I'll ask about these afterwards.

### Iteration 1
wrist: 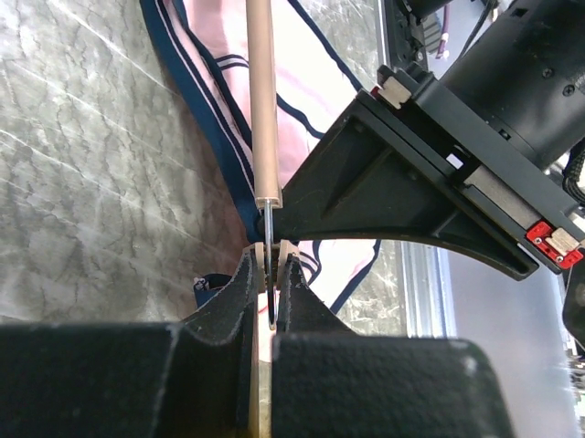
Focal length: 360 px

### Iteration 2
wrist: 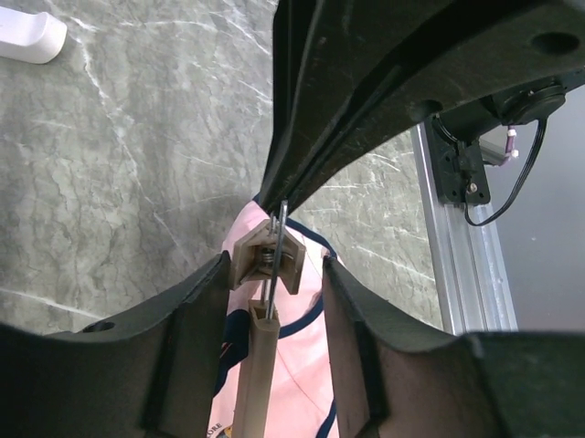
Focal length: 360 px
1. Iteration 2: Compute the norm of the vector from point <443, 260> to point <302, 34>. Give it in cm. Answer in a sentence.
My estimate is 31.5 cm.
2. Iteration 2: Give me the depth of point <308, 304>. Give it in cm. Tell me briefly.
About 30.0 cm.
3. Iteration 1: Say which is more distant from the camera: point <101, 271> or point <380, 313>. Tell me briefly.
point <380, 313>
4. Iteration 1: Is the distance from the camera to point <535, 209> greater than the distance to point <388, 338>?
Yes
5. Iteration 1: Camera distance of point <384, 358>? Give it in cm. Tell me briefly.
About 3.2 cm from the camera.
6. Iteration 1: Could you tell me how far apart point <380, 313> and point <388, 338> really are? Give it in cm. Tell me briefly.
Somewhere around 29.5 cm.
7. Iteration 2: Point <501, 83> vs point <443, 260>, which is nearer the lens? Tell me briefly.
Point <501, 83>, I think.
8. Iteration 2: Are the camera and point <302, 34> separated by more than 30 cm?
No
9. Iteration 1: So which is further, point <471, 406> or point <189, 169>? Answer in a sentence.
The more distant is point <189, 169>.
